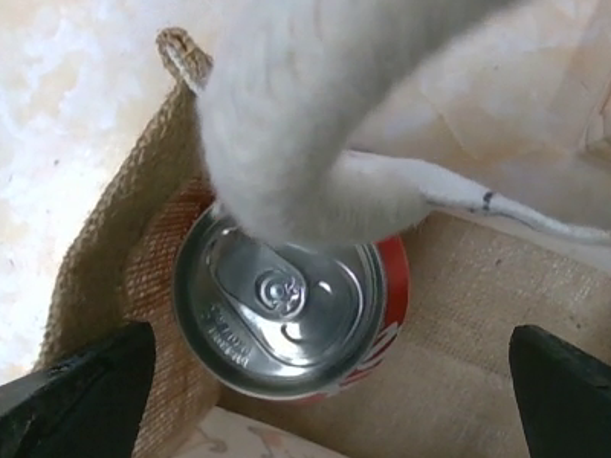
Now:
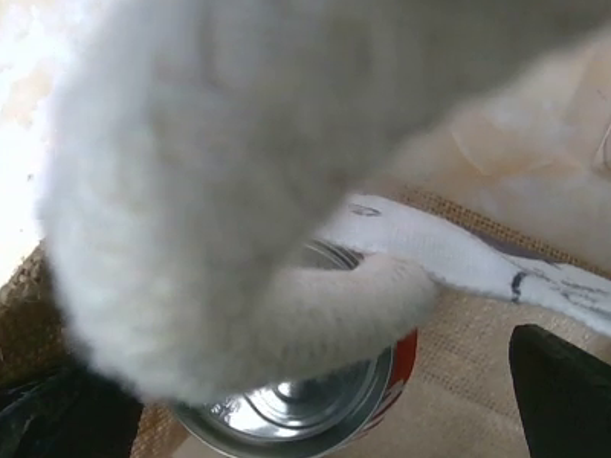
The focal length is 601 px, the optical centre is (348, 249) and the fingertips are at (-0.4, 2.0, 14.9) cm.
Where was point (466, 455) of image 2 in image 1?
[470, 415]
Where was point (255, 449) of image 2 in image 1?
[267, 387]
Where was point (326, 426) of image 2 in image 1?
[328, 364]
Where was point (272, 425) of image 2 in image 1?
[281, 364]
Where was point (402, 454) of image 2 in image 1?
[410, 417]
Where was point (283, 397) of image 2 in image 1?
[289, 338]
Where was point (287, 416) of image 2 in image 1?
[294, 355]
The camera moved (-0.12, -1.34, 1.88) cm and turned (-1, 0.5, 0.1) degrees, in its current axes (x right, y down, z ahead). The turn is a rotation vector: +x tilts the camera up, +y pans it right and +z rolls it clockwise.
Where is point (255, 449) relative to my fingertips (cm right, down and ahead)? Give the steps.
Match in image 1: (267, 387)
Lens distortion: small
Corrected for the turn = (267, 387) rotated by (1, -0.5, -0.1) degrees = (262, 376)
Disparity in y = 376 − 449 = -73 px
Pixels from centre = 376 − 249 = 127 px
Depth = (focal length × move down − pixels from centre × move ahead) / disparity = (601 × (-1.34) − 127 × 1.88) / (-73) = (-805.34 − 238.76) / (-73) = -1044.1 / (-73) = 14.3 cm
Right of the camera = (x − centre x) × depth / focal length = (255 − 348) × 14.3 / 601 = -2.2 cm
Down from the camera = (y − centre y) × depth / focal length = (449 − 249) × 14.3 / 601 = 4.8 cm
From the fingertips = (right, down, depth) − fingertips = (-2.2, 4.8, 14.3) − (-0.4, 2.0, 14.9) = (-1.8, 2.8, -0.6) cm
If I closed now, would that point be between the fingertips? maybe
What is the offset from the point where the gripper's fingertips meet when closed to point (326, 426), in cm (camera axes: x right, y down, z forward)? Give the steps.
Match in image 1: (328, 364)
Lens distortion: small
Corrected for the turn = (328, 364) rotated by (1, -0.5, -0.1) degrees = (323, 353)
Disparity in y = 353 − 426 = -73 px
Pixels from centre = 353 − 249 = 104 px
Depth = (focal length × move down − pixels from centre × move ahead) / disparity = (601 × (-1.34) − 104 × 1.88) / (-73) = (-805.34 − 195.52) / (-73) = -1000.86 / (-73) = 13.7 cm
Right of the camera = (x − centre x) × depth / focal length = (326 − 348) × 13.7 / 601 = -0.5 cm
Down from the camera = (y − centre y) × depth / focal length = (426 − 249) × 13.7 / 601 = 4.0 cm
From the fingertips = (right, down, depth) − fingertips = (-0.5, 4.0, 13.7) − (-0.4, 2.0, 14.9) = (-0.1, 2.0, -1.2) cm
If I closed now, would that point be between the fingertips? yes
